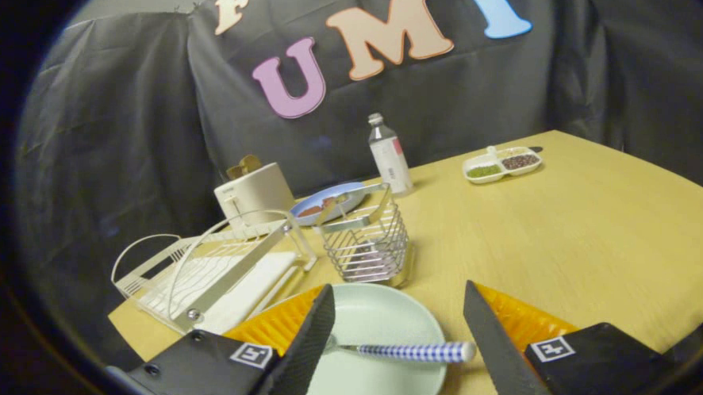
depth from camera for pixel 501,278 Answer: 20.0 centimetres
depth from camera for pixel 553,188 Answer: 30.1 centimetres
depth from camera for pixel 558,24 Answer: 42.2 centimetres
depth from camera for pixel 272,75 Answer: 87.8 centimetres
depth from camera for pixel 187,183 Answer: 93.6 centimetres
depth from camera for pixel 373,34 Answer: 69.9 centimetres
